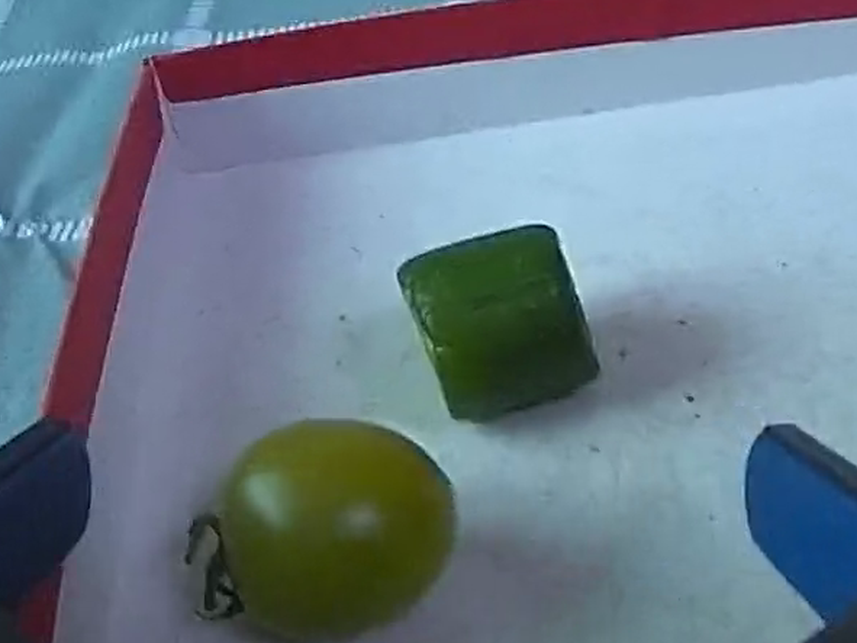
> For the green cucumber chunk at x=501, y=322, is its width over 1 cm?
yes
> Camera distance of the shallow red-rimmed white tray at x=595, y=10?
0.274 m
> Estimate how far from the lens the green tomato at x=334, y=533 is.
0.146 m
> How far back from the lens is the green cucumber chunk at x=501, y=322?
0.182 m
